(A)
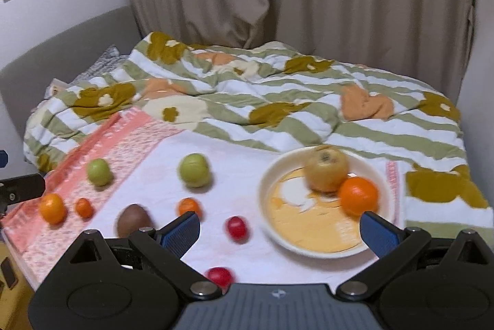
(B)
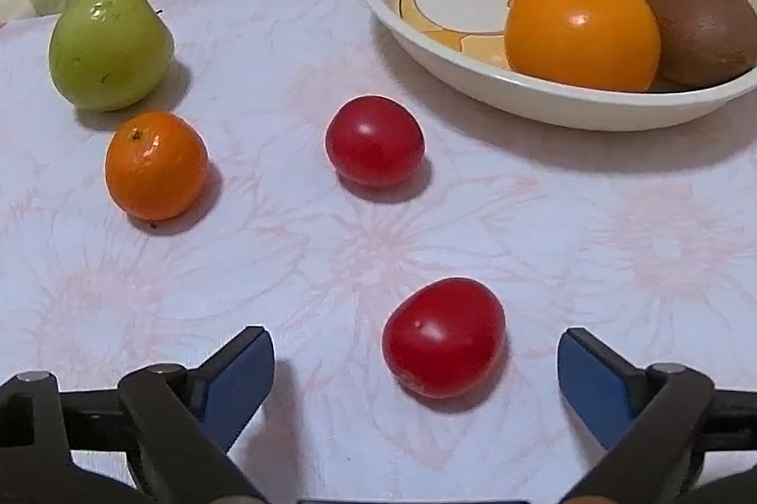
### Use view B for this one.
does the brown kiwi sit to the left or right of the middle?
Right

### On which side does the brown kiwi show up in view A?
Left

